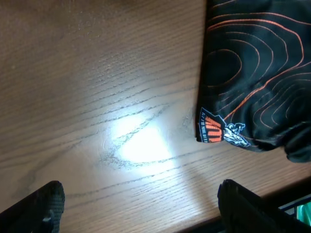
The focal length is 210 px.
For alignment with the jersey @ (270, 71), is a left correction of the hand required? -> nope
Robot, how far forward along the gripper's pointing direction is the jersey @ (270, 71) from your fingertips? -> 16.2cm
